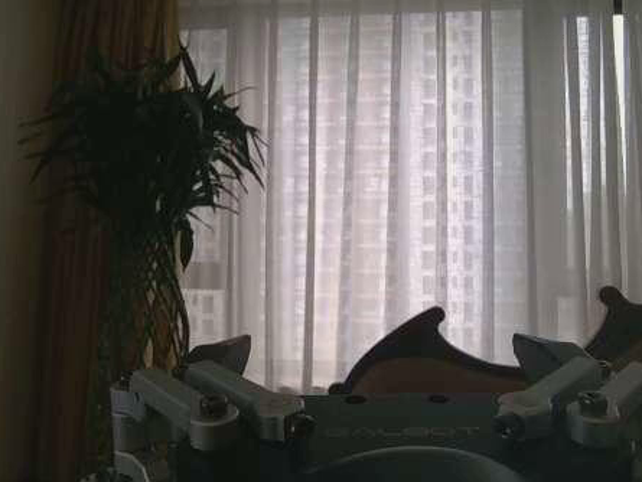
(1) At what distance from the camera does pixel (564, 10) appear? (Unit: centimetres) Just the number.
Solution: 232.6
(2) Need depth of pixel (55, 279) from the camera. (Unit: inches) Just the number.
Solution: 97.7
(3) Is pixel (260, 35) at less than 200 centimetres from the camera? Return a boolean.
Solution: false
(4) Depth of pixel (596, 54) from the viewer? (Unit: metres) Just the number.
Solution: 2.303
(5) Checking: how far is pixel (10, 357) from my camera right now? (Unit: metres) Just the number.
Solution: 2.372
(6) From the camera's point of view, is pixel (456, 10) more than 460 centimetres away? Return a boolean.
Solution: false
